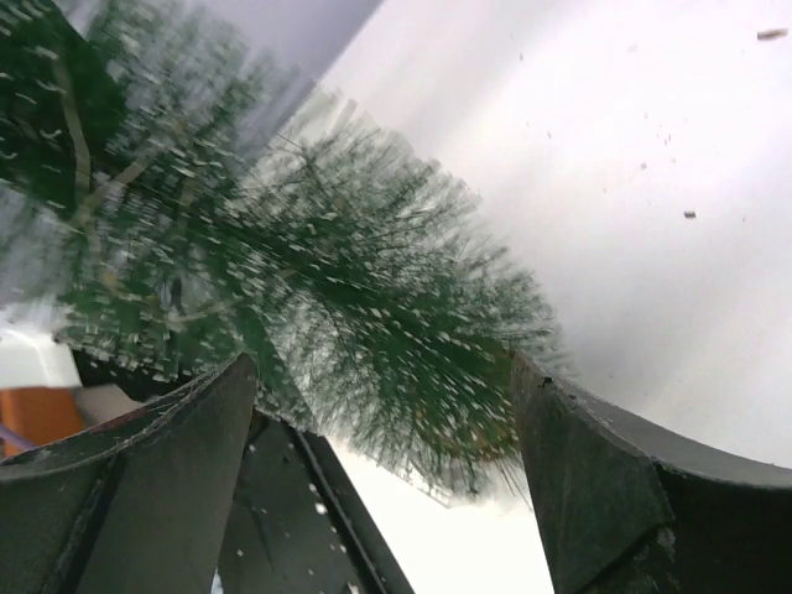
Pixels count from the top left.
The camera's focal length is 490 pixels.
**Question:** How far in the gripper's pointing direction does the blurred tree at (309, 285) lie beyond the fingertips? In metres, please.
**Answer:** 0.044

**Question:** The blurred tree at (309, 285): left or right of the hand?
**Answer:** left

